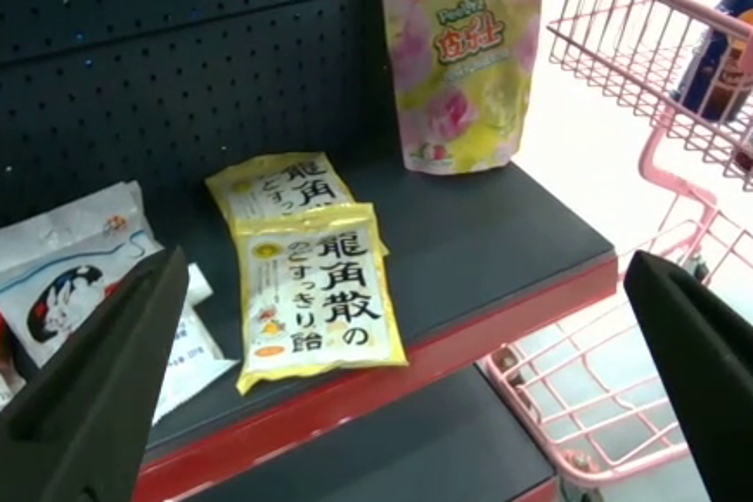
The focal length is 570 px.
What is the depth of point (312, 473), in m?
0.790
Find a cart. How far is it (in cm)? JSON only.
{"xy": [594, 402], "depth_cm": 99.0}
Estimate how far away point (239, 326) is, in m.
0.467
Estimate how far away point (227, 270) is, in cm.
51.4
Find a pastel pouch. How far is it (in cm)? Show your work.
Position in the image: (463, 16)
Edge pixels: (393, 73), (530, 73)
Apparent size = 530 - 393 = 137 px
Real size: about 14.5 cm
Distance = focal length * real size / apparent size = 570 * 14.5 / 137 = 60.3 cm
